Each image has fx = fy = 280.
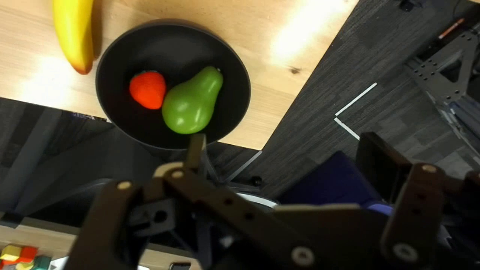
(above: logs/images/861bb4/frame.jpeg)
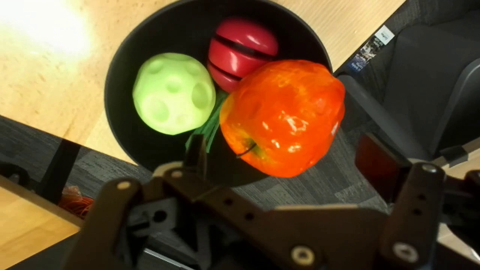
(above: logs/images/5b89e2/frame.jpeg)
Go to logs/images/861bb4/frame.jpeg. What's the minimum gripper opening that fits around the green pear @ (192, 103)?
6 centimetres.
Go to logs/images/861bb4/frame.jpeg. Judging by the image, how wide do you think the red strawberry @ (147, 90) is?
5 centimetres.
